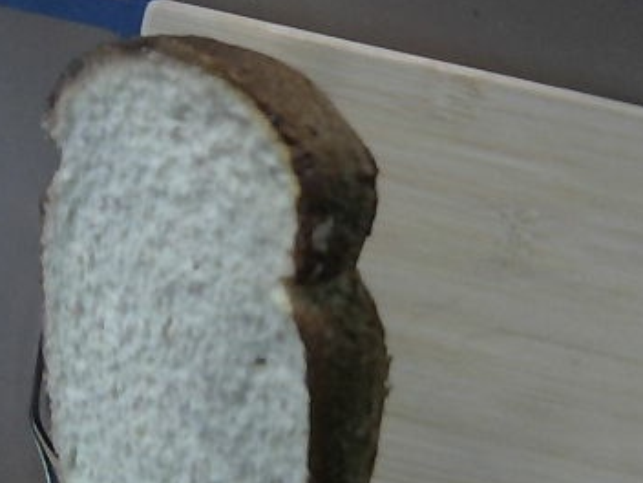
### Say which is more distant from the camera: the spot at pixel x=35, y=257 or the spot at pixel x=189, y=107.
the spot at pixel x=35, y=257

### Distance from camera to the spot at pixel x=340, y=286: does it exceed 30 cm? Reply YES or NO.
NO

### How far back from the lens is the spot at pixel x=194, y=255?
about 15.4 cm

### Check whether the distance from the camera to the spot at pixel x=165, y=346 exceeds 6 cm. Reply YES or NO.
YES

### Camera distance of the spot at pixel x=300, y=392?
about 14.5 cm

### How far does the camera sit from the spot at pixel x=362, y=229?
about 15.1 cm

